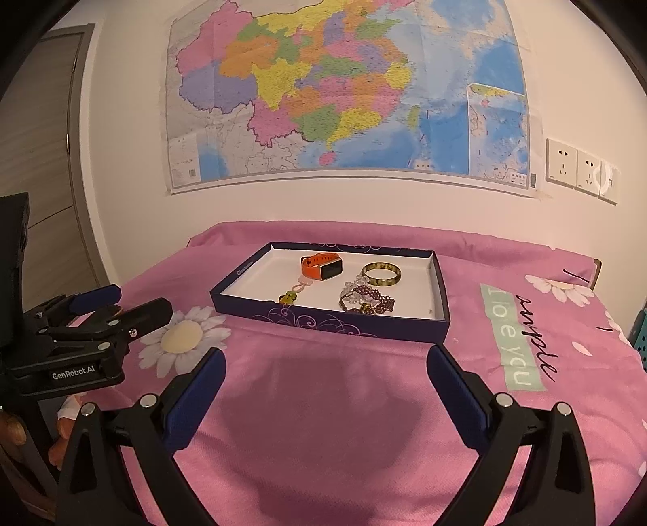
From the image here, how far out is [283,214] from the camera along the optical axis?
0.55 m

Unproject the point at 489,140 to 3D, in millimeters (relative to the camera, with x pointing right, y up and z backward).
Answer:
(307, 259, -331)

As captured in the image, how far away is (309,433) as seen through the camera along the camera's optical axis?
0.17m

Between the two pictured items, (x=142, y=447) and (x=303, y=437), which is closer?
(x=142, y=447)

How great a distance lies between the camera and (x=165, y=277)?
1.404 ft

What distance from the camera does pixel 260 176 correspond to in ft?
1.70

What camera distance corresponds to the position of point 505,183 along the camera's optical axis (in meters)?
0.36

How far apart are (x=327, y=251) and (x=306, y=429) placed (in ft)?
1.03

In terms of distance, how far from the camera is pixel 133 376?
208 millimetres

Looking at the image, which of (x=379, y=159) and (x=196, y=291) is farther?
(x=379, y=159)

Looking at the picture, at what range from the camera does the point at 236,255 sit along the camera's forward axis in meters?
0.50

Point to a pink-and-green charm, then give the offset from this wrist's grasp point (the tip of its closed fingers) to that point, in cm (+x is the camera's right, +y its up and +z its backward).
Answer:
(293, 293), offset (-4.3, 1.7, -20.9)

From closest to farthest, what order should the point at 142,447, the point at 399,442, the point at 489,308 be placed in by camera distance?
the point at 142,447
the point at 399,442
the point at 489,308

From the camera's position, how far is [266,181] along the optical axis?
1.709ft

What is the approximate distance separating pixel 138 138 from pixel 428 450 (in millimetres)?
1047

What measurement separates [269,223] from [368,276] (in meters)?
0.29

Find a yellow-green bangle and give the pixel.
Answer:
(381, 274)

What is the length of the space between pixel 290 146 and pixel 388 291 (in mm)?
358

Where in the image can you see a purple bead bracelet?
(370, 304)

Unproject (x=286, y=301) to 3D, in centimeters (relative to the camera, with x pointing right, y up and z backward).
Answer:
(-5.0, -2.8, -32.4)

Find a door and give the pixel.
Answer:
(45, 162)

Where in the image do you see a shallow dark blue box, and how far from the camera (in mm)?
[324,322], 272 mm

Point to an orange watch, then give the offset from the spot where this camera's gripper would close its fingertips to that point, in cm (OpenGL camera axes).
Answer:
(322,266), offset (-0.4, 5.7, -24.0)
